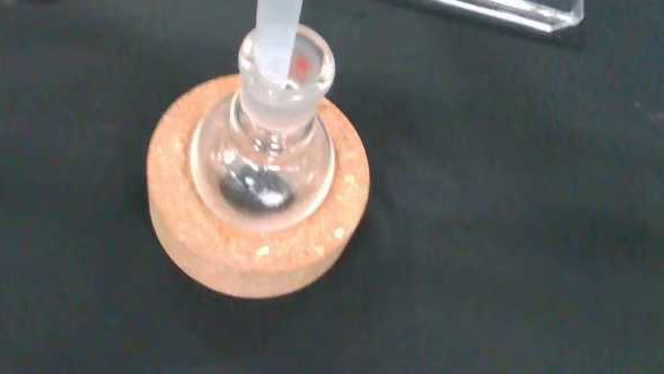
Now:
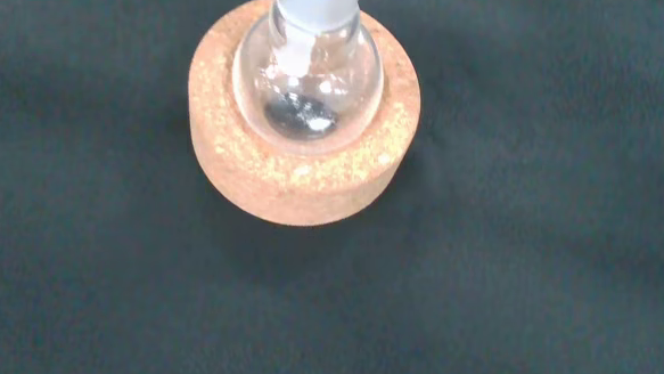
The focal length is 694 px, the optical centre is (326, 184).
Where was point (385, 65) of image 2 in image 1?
[334, 141]
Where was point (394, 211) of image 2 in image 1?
[350, 275]
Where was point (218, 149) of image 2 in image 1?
[181, 236]
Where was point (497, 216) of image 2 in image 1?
[445, 272]
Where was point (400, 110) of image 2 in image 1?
[351, 183]
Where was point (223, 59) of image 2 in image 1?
[180, 145]
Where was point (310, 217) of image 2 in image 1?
[272, 290]
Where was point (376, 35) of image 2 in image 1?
[324, 112]
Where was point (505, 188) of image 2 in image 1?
[451, 245]
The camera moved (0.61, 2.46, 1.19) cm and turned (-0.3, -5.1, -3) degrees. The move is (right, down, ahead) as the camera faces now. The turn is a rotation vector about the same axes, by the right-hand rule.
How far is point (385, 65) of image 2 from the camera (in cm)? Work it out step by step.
Same point in image 1: (334, 141)
Lens distortion: small
Corrected for the turn = (334, 141) rotated by (0.3, 5.1, 3) degrees = (398, 139)
Disparity in y = 139 - 65 = 74 px
Pixels from centre = 139 - 184 = -45 px
Depth = (focal length * move down - pixels from centre * move ahead) / disparity = (694 * 2.46 - (-45) * 1.19) / 74 = (1707.24 - (-53.55)) / 74 = 1760.79 / 74 = 23.8 cm
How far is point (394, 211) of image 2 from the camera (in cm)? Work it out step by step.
Same point in image 1: (350, 275)
Lens distortion: small
Corrected for the turn = (350, 275) rotated by (0.3, 5.1, 3) degrees = (407, 275)
Disparity in y = 275 - 211 = 64 px
Pixels from centre = 275 - 184 = 91 px
Depth = (focal length * move down - pixels from centre * move ahead) / disparity = (694 * 2.46 - 91 * 1.19) / 64 = (1707.24 - 108.29) / 64 = 1598.95 / 64 = 25.0 cm
